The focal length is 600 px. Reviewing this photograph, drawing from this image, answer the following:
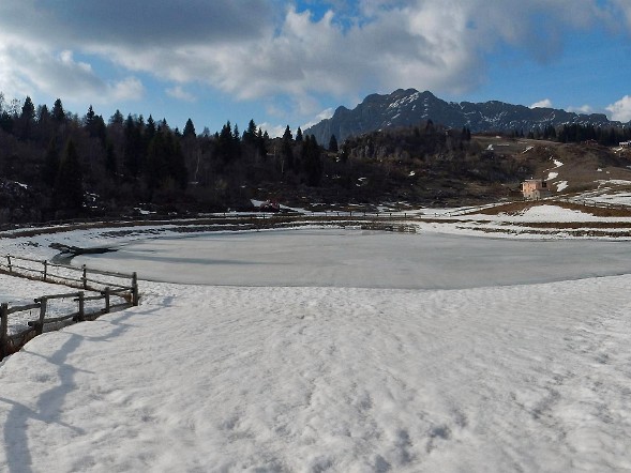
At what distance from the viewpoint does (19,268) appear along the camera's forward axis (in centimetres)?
3249

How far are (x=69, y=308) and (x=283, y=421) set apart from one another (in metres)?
14.8

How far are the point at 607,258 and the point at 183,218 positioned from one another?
5738cm

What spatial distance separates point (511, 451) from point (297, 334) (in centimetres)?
834

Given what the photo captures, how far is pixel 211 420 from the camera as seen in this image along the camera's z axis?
8396 mm

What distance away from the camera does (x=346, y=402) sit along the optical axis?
346 inches

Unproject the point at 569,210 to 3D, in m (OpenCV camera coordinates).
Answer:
(31.06, -3.21, 68.59)

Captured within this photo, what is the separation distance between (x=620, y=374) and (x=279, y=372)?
5.79m

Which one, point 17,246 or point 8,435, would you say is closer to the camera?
point 8,435

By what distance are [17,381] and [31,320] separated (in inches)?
292

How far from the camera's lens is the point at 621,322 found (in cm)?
1347

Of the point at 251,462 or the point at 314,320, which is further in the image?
the point at 314,320

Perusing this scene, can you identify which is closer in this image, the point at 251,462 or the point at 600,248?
the point at 251,462

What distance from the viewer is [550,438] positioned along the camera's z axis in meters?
6.76

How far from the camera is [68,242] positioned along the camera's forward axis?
52.7 m

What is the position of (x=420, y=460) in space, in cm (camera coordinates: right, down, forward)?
(121, 250, 656)

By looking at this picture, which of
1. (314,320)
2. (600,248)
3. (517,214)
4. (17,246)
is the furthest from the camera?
(517,214)

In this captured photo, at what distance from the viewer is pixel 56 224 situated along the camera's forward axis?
72.7 meters

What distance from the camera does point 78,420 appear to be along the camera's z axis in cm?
876

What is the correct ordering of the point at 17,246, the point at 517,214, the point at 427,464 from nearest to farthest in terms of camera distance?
the point at 427,464 < the point at 17,246 < the point at 517,214

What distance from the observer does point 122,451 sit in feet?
24.7

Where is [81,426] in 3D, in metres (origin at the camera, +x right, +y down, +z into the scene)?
(-2.92, 2.47, 8.47)

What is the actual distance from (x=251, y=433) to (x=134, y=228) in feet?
199
